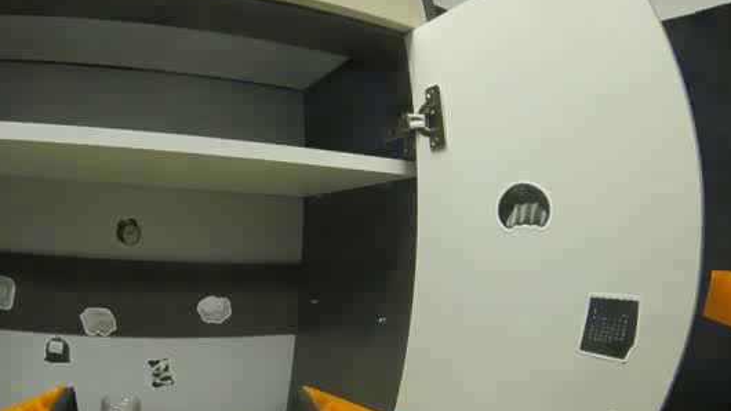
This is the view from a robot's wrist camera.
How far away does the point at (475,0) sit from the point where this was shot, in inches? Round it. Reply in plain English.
The z-distance from the camera to the point at (475,0) is 13 inches.
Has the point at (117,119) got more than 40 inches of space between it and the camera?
No
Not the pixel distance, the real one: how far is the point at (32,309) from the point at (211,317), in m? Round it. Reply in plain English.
From the point at (32,309) to the point at (211,317) it is 0.23 meters.
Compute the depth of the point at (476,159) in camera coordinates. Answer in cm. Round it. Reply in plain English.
The distance from the camera to the point at (476,159) is 34 centimeters.
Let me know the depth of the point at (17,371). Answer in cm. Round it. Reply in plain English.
Looking through the camera, the point at (17,371) is about 38 centimeters away.
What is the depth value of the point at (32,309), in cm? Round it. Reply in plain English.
From the viewpoint of this photo, the point at (32,309) is 40 centimeters away.
